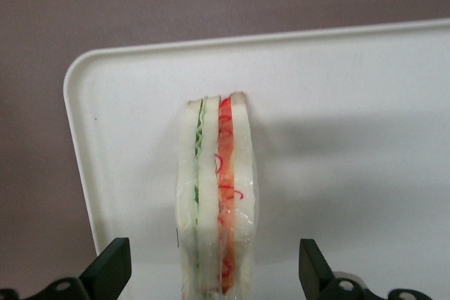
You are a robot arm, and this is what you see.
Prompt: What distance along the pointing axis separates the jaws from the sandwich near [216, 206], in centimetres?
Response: 0.6 cm

